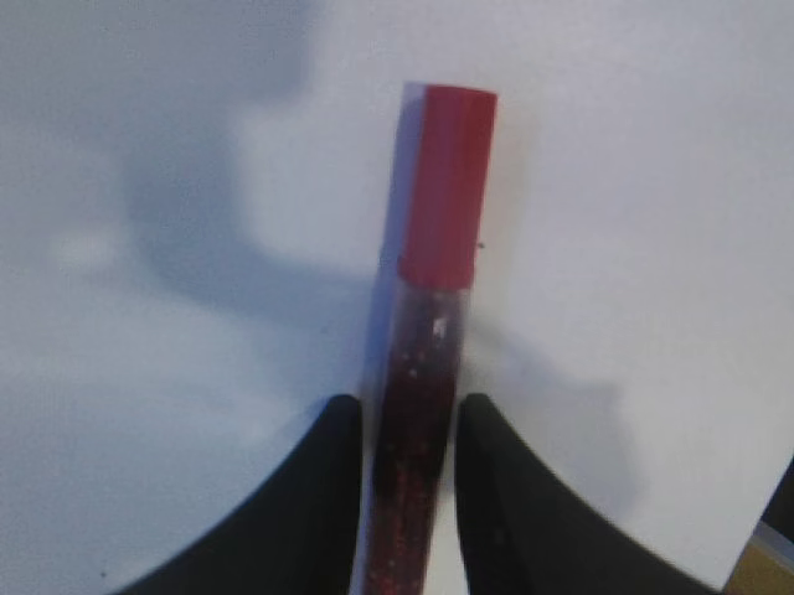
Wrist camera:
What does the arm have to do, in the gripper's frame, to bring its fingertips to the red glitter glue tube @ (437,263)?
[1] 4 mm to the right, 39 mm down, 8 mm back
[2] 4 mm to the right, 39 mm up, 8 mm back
2
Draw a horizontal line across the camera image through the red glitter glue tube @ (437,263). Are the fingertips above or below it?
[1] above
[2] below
2
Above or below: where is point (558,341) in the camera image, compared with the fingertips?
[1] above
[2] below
1
